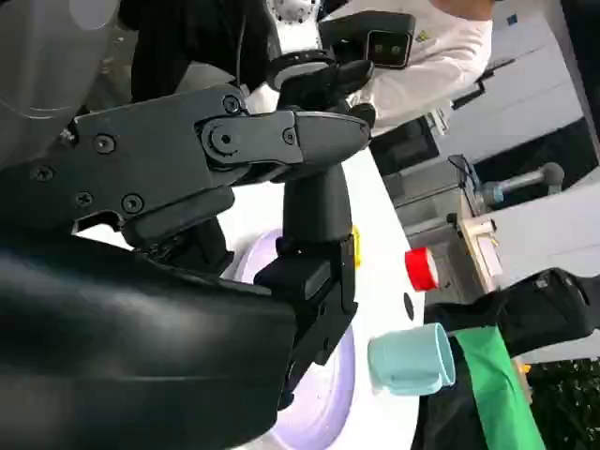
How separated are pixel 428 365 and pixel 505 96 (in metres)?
2.26

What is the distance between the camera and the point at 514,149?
226.8 cm

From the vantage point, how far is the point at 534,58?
2.08m

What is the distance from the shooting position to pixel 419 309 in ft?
2.54

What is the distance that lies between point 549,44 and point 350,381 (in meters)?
2.45

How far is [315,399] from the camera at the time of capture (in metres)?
0.34

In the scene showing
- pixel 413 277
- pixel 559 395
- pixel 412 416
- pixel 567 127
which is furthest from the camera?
pixel 559 395

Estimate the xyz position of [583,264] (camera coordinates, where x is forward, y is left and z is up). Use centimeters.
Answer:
(172.0, -134.1, -17.4)

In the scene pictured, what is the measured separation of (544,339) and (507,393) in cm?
41.4

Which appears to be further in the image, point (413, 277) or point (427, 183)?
point (427, 183)

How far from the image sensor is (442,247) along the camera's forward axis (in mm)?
1754

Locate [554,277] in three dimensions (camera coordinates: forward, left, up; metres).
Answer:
(1.260, -0.880, -0.169)

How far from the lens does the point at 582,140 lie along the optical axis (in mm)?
2103

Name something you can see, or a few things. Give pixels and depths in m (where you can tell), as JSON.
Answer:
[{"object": "mug", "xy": [412, 356], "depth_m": 0.464}, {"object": "plate", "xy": [323, 402], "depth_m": 0.346}, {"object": "white shirt", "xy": [431, 37]}]

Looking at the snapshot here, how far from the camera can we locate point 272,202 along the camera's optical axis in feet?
1.28

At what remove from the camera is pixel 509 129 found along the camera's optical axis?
2.24 metres

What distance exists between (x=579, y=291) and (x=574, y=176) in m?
1.25

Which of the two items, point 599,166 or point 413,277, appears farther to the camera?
point 599,166
